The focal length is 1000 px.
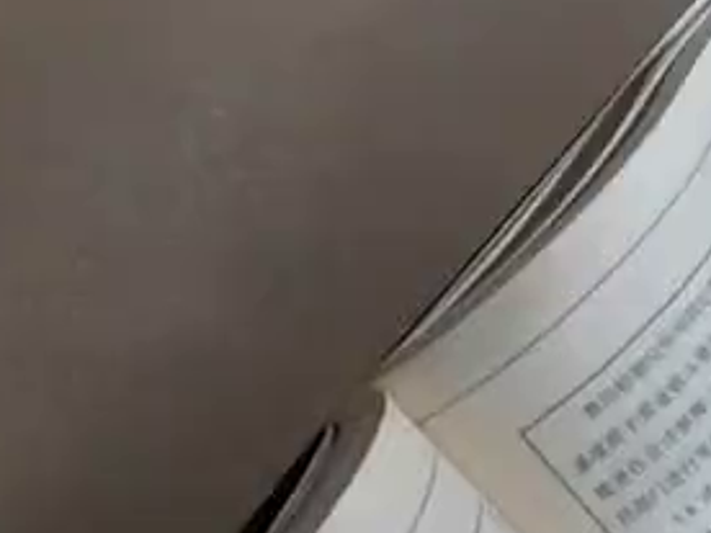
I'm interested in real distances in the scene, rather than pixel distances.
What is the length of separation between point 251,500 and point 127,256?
1.82 inches

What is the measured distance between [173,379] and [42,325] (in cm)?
2.3

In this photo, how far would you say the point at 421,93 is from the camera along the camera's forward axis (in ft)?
0.674

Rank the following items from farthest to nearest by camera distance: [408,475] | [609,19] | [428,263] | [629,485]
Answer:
[609,19]
[428,263]
[629,485]
[408,475]

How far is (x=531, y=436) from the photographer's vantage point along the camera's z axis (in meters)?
0.175

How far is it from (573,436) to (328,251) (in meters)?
0.056

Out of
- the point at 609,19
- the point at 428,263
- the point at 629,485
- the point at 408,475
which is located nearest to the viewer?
the point at 408,475

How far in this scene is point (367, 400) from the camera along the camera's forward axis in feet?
0.588

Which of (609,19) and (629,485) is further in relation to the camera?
(609,19)

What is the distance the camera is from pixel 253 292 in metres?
0.178

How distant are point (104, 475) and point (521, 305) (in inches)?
2.96

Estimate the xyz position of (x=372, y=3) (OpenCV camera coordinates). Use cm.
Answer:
(0.3, -5.2, 20.5)

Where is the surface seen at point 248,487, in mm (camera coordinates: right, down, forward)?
(-18, 38, 168)

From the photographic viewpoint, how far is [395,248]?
0.193 meters

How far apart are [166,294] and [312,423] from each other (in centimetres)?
3.4

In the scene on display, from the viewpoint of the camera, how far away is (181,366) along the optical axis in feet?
0.553

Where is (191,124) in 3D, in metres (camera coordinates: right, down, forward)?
(-0.029, -0.025, 0.180)

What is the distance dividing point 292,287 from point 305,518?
1.88 inches

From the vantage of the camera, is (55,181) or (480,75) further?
(480,75)

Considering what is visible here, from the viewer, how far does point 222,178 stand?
0.181 m

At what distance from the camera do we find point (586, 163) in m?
0.218

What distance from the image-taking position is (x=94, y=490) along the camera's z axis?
0.157 meters

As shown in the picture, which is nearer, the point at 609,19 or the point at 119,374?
the point at 119,374
